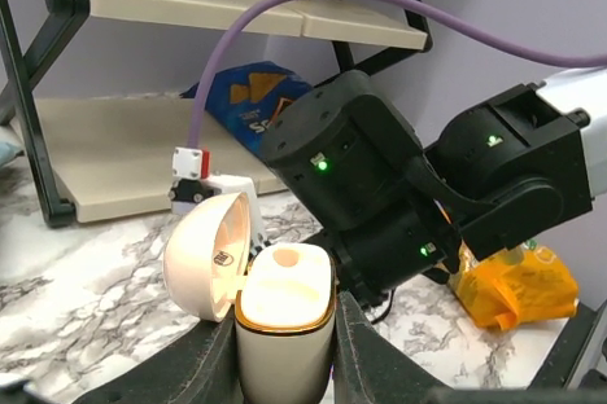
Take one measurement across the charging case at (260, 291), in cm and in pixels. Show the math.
True size ~ 5.1 cm
Endpoints: (197, 205), (327, 382)
Apparent size = sqrt((327 - 197)**2 + (382 - 205)**2) = 220 px
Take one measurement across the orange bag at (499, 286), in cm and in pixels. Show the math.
True size ~ 14.5 cm
Endpoints: (453, 290), (575, 280)
Apparent size = sqrt((575 - 453)**2 + (290 - 280)**2) = 122 px
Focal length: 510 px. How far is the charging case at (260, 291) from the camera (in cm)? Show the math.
Depth = focal length * true size / apparent size = 510 * 5.1 / 220 = 11.8 cm
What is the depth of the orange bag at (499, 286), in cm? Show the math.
Depth = focal length * true size / apparent size = 510 * 14.5 / 122 = 60.6 cm
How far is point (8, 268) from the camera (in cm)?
45.2
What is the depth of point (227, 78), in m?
0.83
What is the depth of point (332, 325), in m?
0.12
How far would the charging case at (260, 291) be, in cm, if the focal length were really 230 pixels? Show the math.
Depth = focal length * true size / apparent size = 230 * 5.1 / 220 = 5.3 cm
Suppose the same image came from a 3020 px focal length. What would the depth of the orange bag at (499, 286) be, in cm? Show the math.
Depth = focal length * true size / apparent size = 3020 * 14.5 / 122 = 358.9 cm
